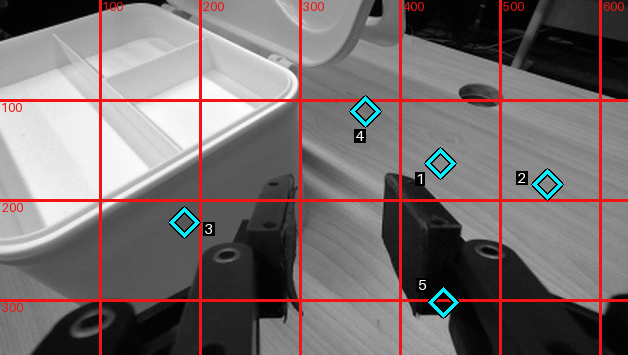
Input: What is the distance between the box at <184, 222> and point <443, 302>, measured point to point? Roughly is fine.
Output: 13 centimeters
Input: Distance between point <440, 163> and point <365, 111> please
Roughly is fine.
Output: 11 centimeters
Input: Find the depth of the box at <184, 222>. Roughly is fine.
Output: 16 centimeters
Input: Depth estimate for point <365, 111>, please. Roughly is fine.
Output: 37 centimeters
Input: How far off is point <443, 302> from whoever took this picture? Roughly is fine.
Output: 8 centimeters
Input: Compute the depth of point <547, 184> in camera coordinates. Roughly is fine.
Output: 29 centimeters
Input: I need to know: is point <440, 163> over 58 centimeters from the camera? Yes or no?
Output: No
